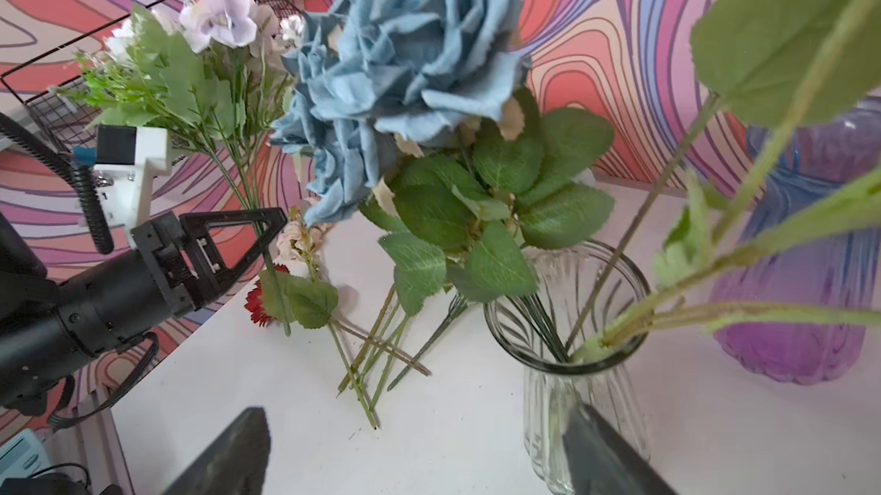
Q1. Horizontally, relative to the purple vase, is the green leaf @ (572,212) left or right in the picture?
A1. left

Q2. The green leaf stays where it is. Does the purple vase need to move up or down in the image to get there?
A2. up

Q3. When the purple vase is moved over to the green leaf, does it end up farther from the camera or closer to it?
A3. closer

